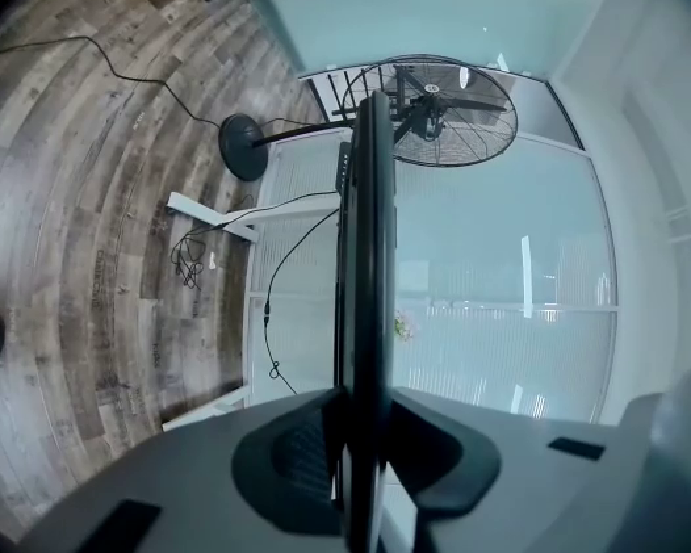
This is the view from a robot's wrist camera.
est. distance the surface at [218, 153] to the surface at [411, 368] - 1341mm
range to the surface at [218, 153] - 776mm
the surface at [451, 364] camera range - 755mm
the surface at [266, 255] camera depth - 1050mm
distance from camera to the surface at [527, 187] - 757mm
